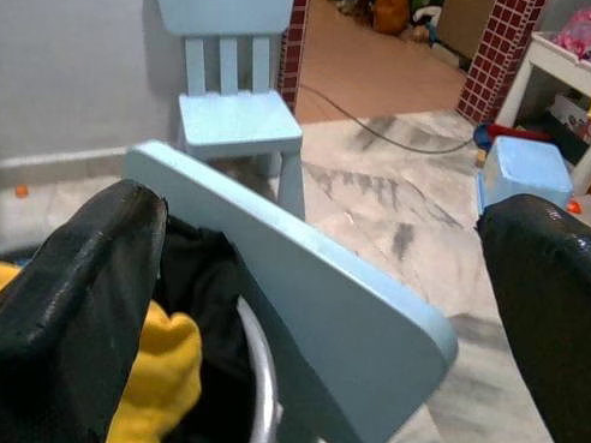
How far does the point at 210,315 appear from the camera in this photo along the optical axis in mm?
410

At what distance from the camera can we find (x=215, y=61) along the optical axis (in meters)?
1.308

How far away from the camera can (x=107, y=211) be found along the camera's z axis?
3.15 inches

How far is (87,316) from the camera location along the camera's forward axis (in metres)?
0.065

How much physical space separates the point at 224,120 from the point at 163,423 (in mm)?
988

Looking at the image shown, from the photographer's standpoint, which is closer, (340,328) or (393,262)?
(340,328)

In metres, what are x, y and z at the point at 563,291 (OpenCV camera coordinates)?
(0.041, 0.011, 0.076)

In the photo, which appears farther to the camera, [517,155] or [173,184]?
[517,155]

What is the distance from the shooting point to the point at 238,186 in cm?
45.3

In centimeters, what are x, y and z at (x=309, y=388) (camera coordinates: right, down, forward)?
(1.2, 15.2, 45.4)

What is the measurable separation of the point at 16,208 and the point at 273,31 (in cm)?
82.0

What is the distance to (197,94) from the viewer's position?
4.302 ft

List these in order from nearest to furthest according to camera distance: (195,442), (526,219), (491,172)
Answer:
(526,219)
(195,442)
(491,172)

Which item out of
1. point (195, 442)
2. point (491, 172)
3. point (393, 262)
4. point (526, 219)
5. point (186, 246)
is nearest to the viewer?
point (526, 219)

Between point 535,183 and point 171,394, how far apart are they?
129.7 centimetres

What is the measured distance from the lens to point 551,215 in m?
0.084

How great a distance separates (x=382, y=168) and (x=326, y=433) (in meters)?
1.235

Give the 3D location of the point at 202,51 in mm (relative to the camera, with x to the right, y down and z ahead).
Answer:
(-245, -446, 1259)

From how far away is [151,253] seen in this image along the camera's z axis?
0.302 ft

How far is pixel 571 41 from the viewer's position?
1581 mm

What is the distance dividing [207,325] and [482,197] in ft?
4.291

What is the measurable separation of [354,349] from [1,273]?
0.905ft

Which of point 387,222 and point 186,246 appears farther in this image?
point 387,222
